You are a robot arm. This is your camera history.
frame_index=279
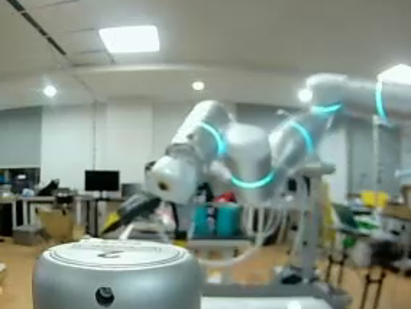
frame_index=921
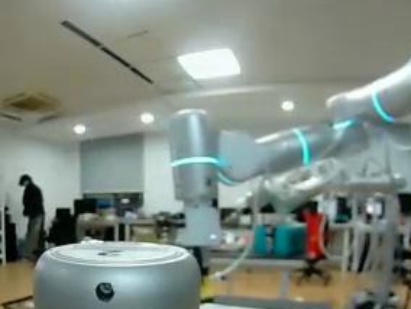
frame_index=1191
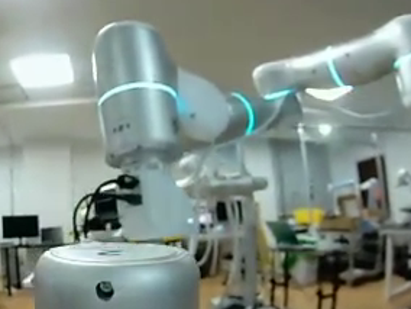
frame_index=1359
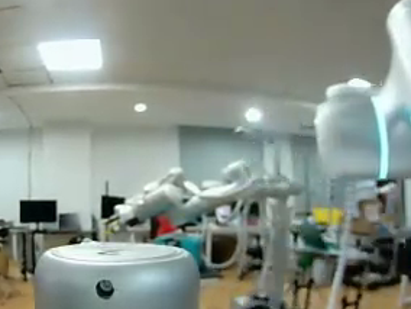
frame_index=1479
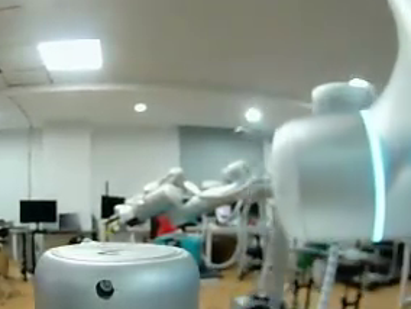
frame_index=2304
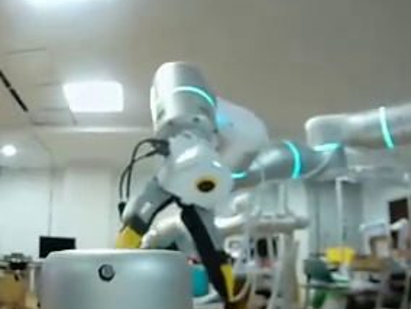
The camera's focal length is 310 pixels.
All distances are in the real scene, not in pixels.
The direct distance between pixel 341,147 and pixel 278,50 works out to 206 cm.
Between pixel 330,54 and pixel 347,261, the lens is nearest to pixel 330,54.
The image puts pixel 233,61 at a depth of 277 cm.
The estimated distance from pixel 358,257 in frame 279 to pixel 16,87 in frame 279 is 549 cm.
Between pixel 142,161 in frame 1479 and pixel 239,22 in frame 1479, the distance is 282 cm.
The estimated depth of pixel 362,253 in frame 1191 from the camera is 389 cm.
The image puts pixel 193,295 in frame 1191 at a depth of 8 cm.
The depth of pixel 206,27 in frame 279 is 310 cm.
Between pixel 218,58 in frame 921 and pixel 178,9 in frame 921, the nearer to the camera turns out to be pixel 178,9 in frame 921.
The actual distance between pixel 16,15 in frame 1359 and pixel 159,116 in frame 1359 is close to 299 cm.
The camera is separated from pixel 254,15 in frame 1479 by 247 cm.
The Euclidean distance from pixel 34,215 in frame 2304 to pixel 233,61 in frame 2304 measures 385 cm.
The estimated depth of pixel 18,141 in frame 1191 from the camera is 435 cm.
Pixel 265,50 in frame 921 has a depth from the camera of 321 cm.
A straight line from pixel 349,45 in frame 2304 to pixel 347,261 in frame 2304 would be 314 cm long.
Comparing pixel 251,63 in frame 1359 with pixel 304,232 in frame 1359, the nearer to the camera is pixel 304,232 in frame 1359.
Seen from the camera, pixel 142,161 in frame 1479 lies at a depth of 471 cm.
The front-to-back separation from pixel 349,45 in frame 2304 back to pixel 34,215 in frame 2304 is 189 cm.
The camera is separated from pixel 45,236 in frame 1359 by 397 cm.
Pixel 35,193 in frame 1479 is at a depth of 413 cm.
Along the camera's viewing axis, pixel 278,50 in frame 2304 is 260 cm out.
